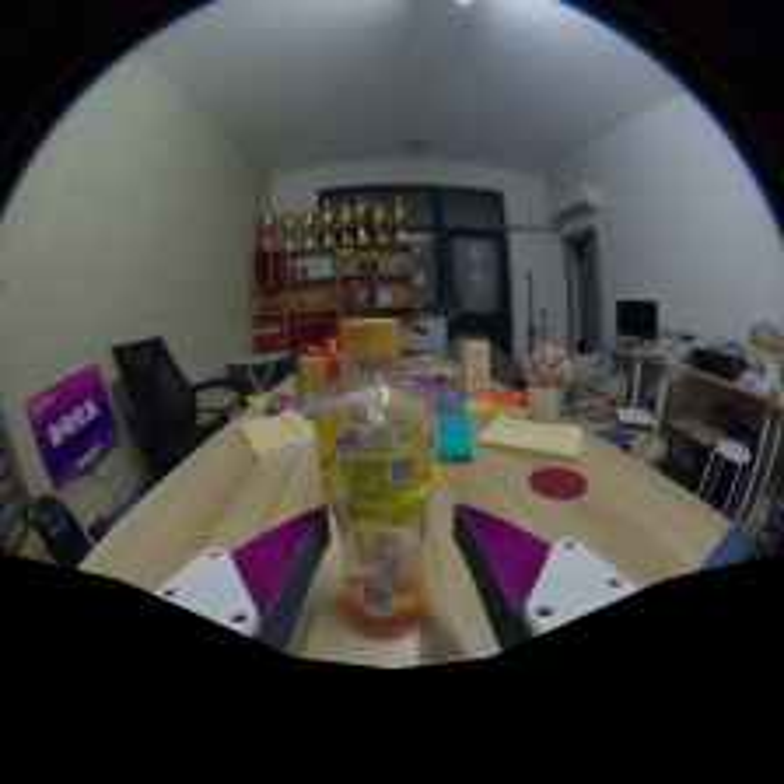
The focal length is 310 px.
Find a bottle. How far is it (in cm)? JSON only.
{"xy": [372, 425], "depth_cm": 13.8}
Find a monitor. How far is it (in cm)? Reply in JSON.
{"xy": [635, 320], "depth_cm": 215.2}
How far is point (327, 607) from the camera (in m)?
0.203
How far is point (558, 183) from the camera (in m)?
3.026
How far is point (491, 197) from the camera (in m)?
3.372
